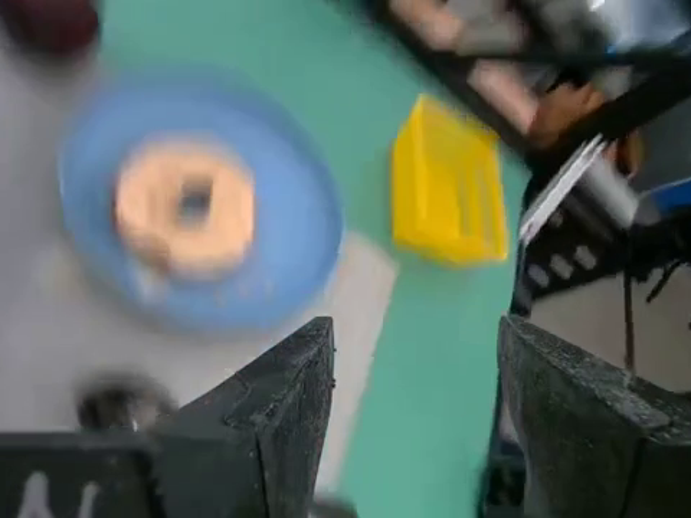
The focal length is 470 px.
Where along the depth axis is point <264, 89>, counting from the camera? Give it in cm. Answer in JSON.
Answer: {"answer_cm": 42.1}
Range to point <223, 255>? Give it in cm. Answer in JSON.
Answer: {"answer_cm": 31.5}
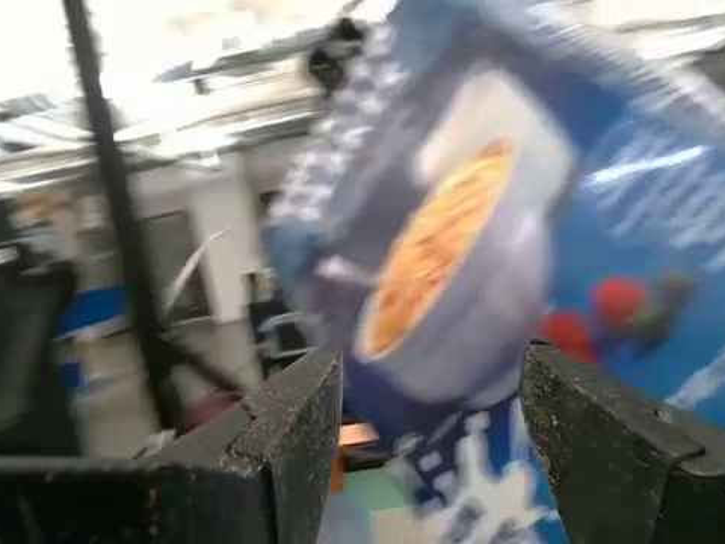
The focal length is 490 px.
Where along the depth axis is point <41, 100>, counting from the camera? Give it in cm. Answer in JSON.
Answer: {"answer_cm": 377.1}
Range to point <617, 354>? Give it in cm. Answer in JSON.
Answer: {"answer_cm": 14.5}
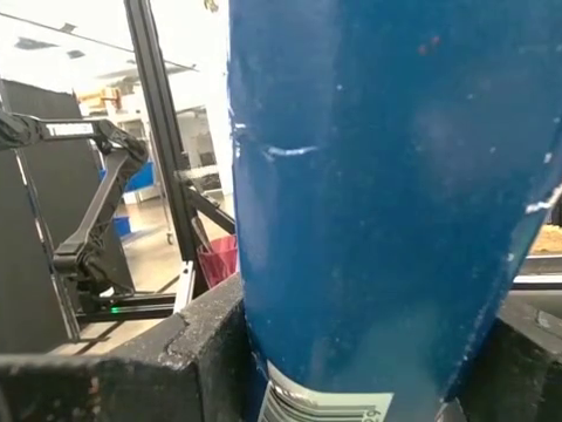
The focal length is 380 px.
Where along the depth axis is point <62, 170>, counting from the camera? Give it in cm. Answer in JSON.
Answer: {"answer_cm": 268.6}
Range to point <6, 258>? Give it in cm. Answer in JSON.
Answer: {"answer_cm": 224.5}
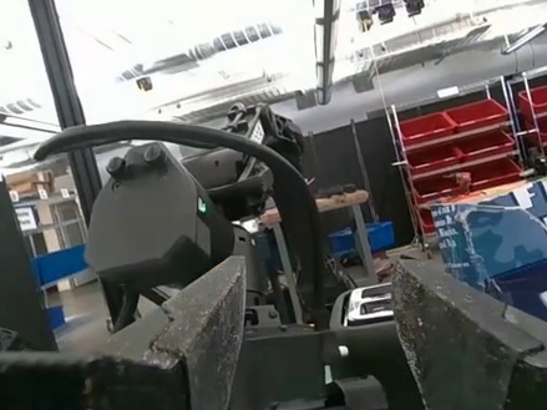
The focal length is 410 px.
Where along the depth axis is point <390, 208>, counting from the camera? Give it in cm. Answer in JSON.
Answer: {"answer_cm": 413.9}
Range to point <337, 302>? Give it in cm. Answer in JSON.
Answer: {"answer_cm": 40.1}
